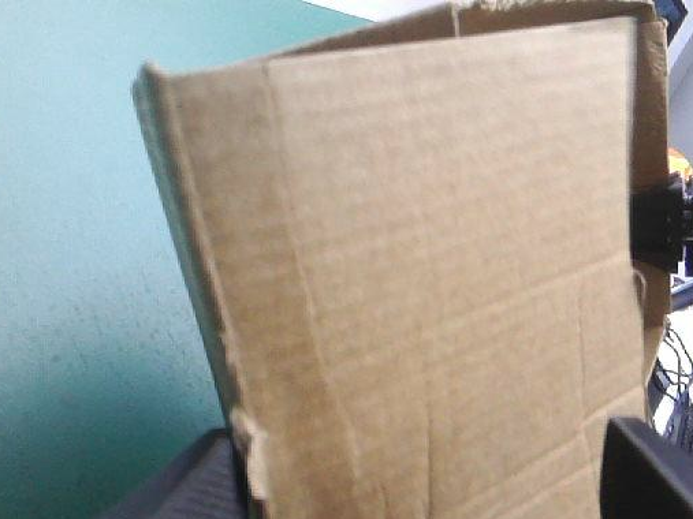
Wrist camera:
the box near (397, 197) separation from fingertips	5.0 cm
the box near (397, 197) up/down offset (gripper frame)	up: 4.5 cm
